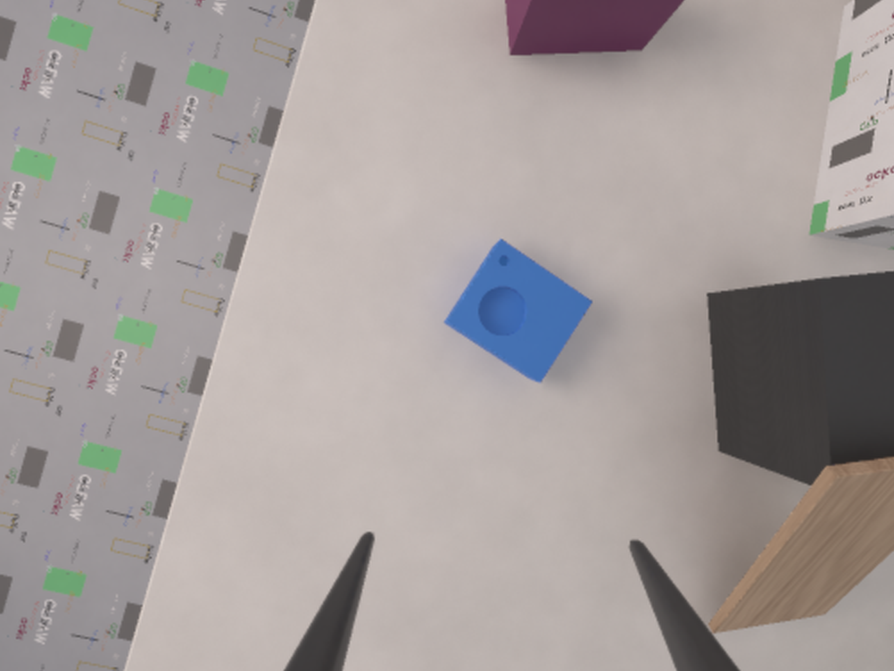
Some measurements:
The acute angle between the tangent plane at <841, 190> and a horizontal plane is 90 deg.
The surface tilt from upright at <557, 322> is 90 deg.
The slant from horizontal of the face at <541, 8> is 90 deg.
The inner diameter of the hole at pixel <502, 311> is 27 mm.
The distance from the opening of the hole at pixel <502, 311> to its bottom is 6 mm.
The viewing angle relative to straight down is 5 deg.
